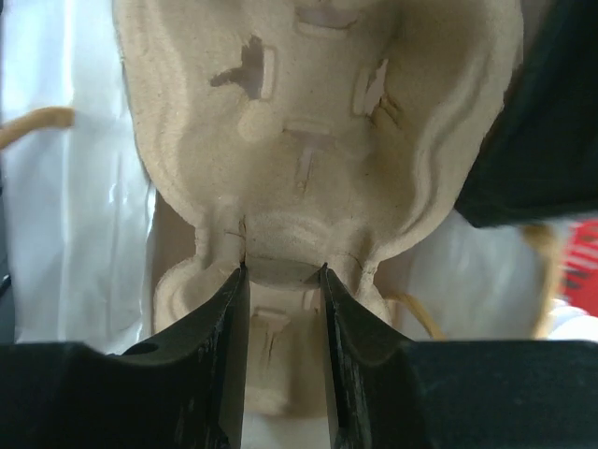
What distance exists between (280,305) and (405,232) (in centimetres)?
6.1

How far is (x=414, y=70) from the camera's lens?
0.11 meters

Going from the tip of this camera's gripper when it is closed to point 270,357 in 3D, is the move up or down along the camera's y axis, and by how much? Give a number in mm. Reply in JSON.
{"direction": "down", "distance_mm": 37}

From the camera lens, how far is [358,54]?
0.12 meters

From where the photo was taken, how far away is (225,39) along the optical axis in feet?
0.37

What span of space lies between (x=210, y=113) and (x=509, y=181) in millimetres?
93

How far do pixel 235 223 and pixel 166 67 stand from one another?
0.06 m

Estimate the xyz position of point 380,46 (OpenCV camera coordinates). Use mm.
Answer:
(26, -60, 121)

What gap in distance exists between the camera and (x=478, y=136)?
10.5 centimetres

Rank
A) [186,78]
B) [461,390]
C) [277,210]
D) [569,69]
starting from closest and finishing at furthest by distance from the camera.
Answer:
1. [461,390]
2. [569,69]
3. [186,78]
4. [277,210]

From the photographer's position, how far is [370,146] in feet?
0.45

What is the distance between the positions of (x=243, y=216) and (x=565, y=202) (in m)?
0.10

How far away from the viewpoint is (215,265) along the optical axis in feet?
0.47

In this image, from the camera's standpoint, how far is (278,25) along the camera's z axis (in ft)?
0.39

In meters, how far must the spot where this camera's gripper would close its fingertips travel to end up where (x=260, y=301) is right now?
0.02

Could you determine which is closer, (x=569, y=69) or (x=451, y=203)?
(x=569, y=69)

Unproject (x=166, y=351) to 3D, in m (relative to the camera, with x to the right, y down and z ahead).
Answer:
(-0.025, 0.023, 0.068)

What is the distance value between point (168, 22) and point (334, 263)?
0.309 feet

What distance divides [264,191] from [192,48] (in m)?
0.05

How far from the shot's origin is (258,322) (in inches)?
6.14

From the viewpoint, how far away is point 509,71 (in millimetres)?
95

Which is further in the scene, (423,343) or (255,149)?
(255,149)

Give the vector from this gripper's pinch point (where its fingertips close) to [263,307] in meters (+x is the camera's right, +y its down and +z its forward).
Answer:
(-0.010, 0.014, 0.005)

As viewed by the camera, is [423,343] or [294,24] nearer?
[423,343]

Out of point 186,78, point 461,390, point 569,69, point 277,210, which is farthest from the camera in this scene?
point 277,210

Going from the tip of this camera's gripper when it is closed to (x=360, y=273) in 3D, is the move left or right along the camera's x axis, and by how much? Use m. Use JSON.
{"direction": "right", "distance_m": 0.028}

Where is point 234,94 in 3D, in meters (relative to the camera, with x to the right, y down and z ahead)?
(-0.023, -0.046, 0.127)
